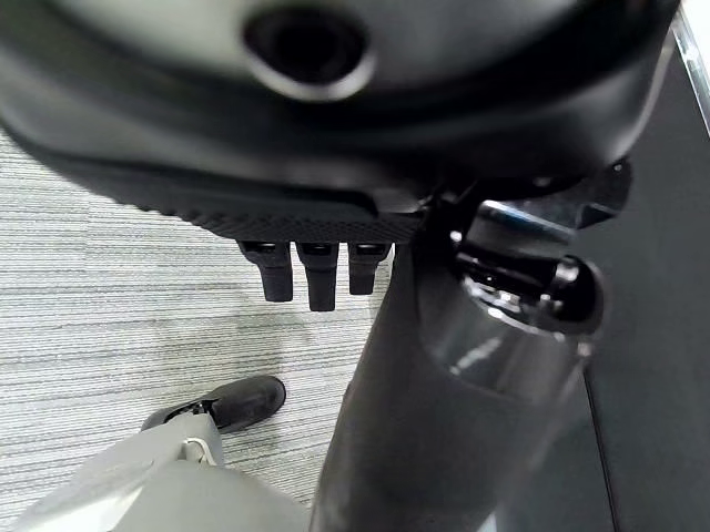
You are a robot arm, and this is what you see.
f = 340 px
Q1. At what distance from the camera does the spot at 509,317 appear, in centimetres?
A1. Maybe 6.3 cm.

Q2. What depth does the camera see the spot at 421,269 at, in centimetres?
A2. Looks like 7.3 cm.

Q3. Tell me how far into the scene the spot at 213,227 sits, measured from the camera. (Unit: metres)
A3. Approximately 0.079 m.

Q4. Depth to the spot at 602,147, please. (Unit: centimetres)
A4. That's 5.5 cm.

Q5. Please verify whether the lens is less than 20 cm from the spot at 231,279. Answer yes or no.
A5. no

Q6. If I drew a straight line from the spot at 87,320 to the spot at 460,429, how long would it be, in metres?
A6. Close to 0.599 m.

